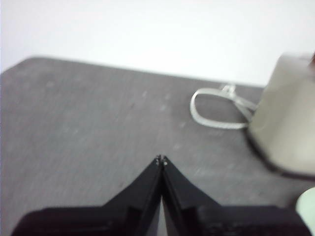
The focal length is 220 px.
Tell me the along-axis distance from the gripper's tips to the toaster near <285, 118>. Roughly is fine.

Approx. 23 cm.

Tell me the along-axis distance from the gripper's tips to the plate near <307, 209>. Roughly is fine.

Approx. 15 cm.

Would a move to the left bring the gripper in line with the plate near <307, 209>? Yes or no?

no

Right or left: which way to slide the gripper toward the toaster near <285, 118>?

From what I can see, right.

